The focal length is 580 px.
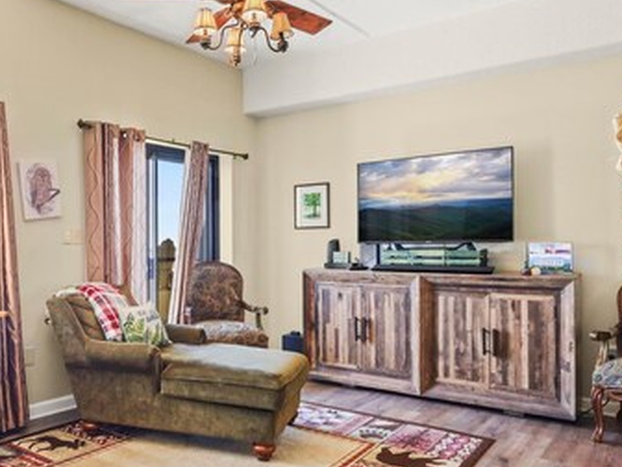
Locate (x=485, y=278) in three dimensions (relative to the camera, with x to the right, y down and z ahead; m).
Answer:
(1.21, 0.33, 4.46)

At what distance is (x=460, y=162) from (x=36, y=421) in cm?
369

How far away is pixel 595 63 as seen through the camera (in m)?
4.55

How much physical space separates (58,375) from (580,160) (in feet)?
13.4

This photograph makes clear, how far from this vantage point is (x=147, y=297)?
14.6 ft

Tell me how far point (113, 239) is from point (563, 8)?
11.7ft

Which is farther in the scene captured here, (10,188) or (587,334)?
(587,334)

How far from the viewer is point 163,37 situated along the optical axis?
477cm

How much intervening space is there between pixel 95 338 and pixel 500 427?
270 cm

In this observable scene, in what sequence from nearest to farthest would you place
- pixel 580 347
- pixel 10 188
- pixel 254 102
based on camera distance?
pixel 10 188 < pixel 580 347 < pixel 254 102

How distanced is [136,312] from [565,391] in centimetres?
288

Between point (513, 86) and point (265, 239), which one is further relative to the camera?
point (265, 239)

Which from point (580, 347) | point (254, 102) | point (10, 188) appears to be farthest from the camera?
point (254, 102)

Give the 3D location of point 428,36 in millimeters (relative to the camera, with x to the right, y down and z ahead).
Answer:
(892, -1569, 4842)

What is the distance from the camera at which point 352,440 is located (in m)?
3.64

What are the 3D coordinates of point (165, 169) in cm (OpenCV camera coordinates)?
(-135, -59, 518)

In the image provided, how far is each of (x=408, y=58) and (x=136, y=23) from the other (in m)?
2.22

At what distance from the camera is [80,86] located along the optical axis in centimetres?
406

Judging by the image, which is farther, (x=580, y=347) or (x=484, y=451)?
(x=580, y=347)

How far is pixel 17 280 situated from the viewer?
350 centimetres

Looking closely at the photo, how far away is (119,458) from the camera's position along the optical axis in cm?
309

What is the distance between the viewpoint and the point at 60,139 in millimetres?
3886

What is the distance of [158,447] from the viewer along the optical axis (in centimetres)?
329
